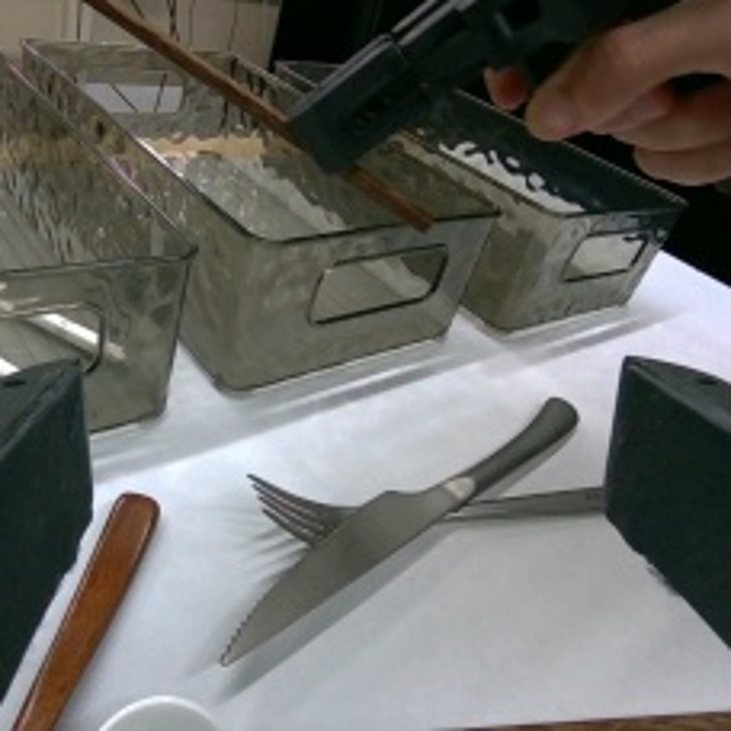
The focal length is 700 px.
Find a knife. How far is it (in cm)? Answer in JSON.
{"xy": [395, 514], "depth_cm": 25.4}
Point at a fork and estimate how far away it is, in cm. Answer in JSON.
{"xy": [306, 517], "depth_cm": 25.3}
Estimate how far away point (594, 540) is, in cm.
28.1
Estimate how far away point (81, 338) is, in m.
0.306
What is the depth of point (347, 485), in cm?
27.6
